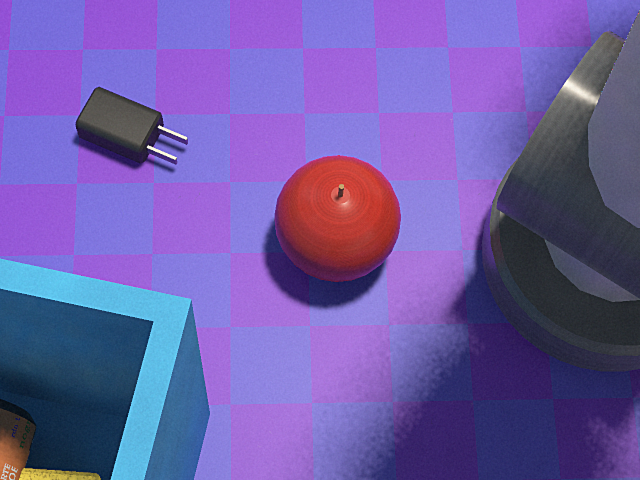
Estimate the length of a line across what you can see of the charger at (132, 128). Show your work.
Physical size ~ 2.9 cm
Edge pixels: (121, 155), (143, 105)
Size in the image = sqrt((143 - 121)**2 + (155 - 105)**2) = 55 px
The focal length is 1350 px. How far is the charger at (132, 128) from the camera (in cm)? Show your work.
Distance from the camera = focal length * physical size / size in the image = 1350 * 2.9 / 55 = 71.2 cm
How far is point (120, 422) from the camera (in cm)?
65.5
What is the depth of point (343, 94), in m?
0.73
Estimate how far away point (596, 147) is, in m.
0.55
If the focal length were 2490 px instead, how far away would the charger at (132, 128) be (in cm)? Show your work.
Distance from the camera = focal length * physical size / size in the image = 2490 * 2.9 / 55 = 131.3 cm
